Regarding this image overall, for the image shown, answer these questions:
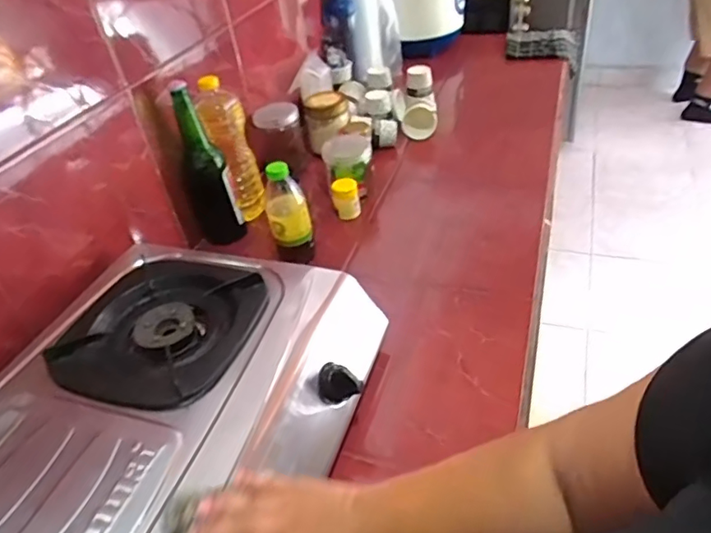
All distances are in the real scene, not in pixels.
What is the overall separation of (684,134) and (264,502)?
246.5 centimetres

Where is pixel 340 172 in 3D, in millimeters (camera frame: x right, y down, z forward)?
(-27, -175, 1004)

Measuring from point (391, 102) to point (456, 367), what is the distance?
0.72m

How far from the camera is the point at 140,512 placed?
18.52 inches

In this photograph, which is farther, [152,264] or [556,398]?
[556,398]

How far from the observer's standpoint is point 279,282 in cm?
68.2

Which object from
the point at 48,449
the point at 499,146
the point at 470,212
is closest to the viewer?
the point at 48,449

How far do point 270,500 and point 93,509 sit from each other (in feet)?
0.52

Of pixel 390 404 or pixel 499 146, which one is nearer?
pixel 390 404

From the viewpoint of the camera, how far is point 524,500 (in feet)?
1.26

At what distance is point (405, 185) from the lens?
1.14 meters

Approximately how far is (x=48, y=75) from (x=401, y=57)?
64.06 inches

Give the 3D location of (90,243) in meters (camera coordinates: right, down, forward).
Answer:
(-0.375, -0.033, 0.769)

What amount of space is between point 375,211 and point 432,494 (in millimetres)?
687

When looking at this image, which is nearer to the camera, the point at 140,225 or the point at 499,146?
the point at 140,225

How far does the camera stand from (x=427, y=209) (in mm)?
1083

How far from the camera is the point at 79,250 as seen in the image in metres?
0.75

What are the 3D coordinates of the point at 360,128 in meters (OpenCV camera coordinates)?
(0.011, -0.284, 1.104)

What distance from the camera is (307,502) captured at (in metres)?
0.46

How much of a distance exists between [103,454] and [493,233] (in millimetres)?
723

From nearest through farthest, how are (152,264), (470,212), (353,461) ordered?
(353,461)
(152,264)
(470,212)

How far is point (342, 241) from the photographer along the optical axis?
0.97 meters

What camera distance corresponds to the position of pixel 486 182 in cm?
114.5
